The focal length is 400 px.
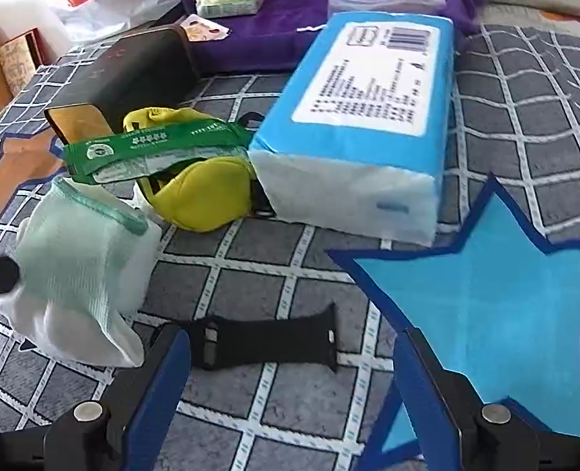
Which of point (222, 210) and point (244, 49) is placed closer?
point (222, 210)

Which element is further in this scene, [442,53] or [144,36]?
[144,36]

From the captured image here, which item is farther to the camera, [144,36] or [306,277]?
[144,36]

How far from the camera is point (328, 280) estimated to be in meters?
0.192

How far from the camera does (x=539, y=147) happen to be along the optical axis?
8.45 inches

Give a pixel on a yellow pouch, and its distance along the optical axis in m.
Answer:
(206, 193), 0.220 m

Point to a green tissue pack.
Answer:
[154,148]

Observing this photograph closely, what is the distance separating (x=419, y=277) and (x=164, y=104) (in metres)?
0.246

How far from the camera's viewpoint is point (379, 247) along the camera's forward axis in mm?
201

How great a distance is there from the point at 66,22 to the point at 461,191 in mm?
624

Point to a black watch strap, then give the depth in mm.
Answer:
(264, 335), 183 mm

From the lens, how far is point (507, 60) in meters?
0.277

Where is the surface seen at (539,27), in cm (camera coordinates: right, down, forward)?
(26.2, -21.9, 31.6)

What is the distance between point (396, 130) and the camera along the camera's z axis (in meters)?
0.169

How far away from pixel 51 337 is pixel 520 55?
1.292 ft

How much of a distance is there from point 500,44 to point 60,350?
1.321ft

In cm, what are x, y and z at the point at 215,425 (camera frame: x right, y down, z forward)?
(-3.3, 8.5, 16.1)

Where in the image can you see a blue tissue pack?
[362,115]

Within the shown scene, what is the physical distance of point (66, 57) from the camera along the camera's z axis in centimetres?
49.4

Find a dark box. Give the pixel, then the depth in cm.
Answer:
(130,77), 26.8 cm

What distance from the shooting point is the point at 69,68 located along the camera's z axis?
0.461 meters

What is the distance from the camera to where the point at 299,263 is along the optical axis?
0.660 ft

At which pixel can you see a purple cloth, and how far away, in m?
[284, 11], 0.404 m
